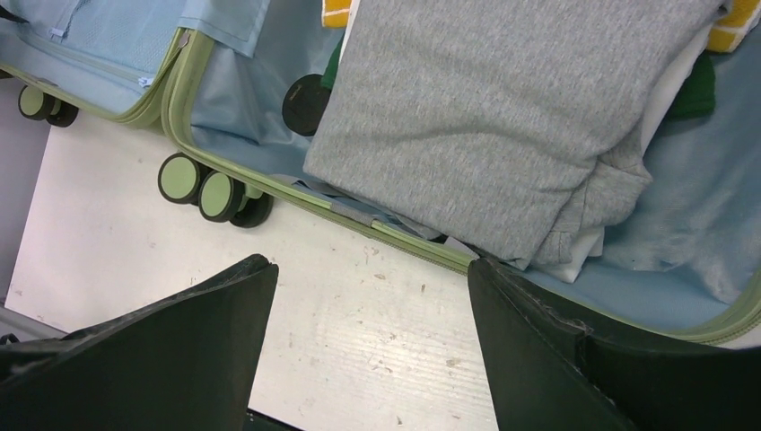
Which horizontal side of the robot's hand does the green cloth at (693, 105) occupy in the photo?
right

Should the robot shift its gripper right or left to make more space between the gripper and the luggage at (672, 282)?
left

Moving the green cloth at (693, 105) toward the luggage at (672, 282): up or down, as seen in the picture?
down

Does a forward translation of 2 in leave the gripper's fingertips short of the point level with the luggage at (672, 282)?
No

